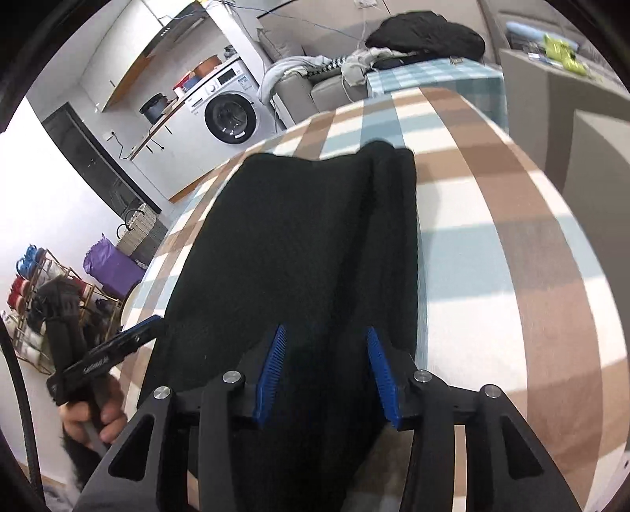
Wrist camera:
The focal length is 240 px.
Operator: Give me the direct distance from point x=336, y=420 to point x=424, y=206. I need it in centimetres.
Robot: about 18.3 centimeters
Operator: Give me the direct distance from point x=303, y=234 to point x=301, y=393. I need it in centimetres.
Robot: about 12.4 centimeters
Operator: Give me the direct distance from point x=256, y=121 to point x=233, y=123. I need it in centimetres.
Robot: about 27.9 centimeters
